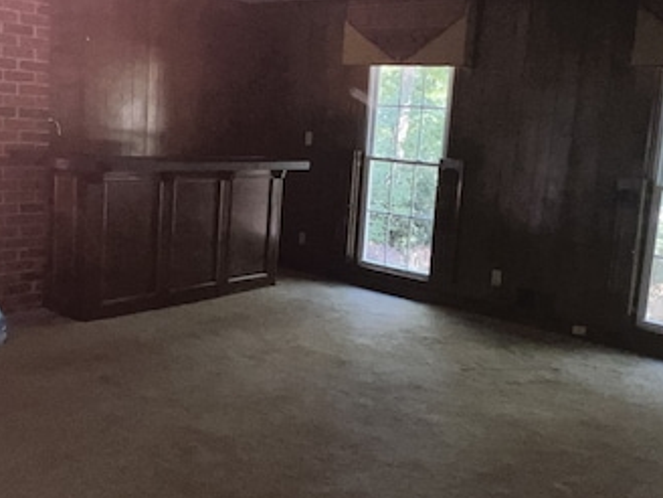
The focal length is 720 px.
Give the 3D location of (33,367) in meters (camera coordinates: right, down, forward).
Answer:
(-1.57, 0.62, 3.79)

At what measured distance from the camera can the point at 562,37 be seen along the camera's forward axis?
5015 millimetres

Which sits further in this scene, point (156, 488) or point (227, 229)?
point (227, 229)

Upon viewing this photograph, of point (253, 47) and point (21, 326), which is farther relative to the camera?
point (253, 47)

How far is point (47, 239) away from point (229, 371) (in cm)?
182

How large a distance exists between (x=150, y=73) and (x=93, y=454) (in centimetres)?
377

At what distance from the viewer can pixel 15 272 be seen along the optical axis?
4.77 meters

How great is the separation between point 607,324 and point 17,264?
13.2 ft

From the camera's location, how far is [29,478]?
267 centimetres

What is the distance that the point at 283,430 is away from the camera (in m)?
3.25

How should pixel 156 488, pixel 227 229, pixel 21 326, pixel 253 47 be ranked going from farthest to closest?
pixel 253 47, pixel 227 229, pixel 21 326, pixel 156 488

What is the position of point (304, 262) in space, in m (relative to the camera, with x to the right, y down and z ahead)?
(-0.26, 0.12, 6.73)

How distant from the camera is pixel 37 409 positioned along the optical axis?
10.7ft

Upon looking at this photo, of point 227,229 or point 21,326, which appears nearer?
point 21,326

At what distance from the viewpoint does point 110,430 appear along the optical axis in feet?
10.2

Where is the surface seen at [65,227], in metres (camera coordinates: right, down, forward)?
(-1.75, -0.14, 4.72)

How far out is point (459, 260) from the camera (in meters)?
5.67

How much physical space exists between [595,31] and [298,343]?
290 cm

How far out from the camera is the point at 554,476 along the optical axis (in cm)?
299

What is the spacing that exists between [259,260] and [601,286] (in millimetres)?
2602

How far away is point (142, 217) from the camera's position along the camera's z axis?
4.88m

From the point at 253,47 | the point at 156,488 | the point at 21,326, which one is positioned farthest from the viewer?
the point at 253,47

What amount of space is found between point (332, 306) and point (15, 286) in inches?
88.0
